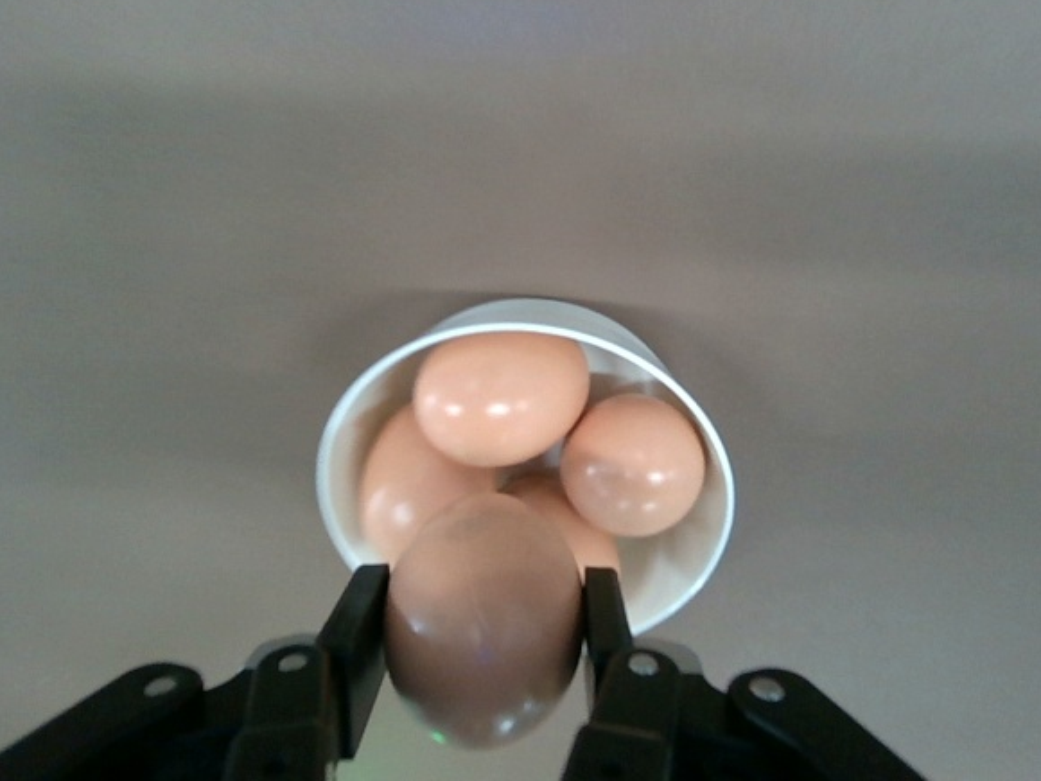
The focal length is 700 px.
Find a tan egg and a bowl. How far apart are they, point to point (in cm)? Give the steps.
Tan egg: at (485, 629), depth ≈ 12.5 cm
Bowl: at (708, 444), depth ≈ 21.8 cm
Offset in the image plane ≈ 6.7 cm
Depth offset = 21.8 - 12.5 = 9.3 cm
Distance = √(offset in the image plane² + depth offset²) = √(6.7² + 9.3²) = 11.5 cm
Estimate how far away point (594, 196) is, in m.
0.21
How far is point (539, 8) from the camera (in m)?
0.19
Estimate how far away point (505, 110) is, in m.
0.20
